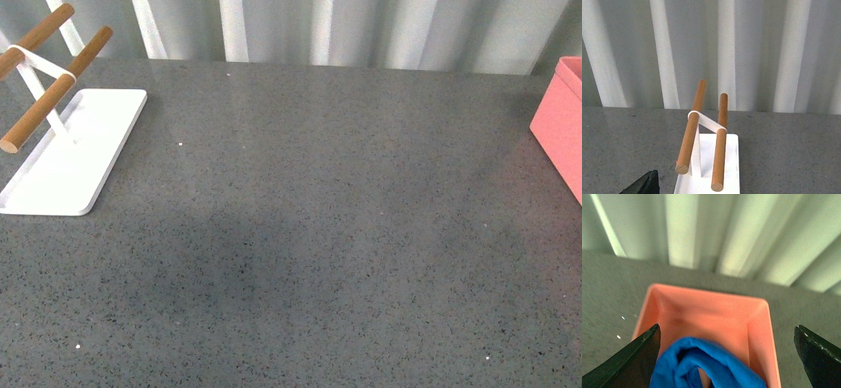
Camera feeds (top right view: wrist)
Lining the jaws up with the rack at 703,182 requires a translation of 3.0 in left and 10.1 in down.
